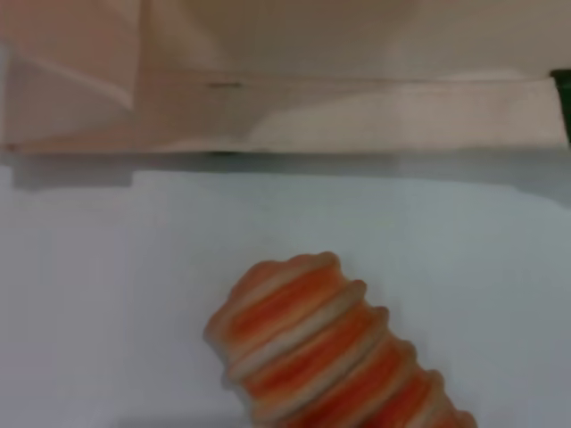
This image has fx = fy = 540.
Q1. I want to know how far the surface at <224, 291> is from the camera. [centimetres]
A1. ~21.2 cm

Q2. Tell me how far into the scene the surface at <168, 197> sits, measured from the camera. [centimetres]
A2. ~21.2 cm

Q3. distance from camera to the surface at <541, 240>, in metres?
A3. ~0.237 m

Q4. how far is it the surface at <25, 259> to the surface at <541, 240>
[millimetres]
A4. ~209 mm

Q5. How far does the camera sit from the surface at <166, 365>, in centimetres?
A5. ~20.6 cm

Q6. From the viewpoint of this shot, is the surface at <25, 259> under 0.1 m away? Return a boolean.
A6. False

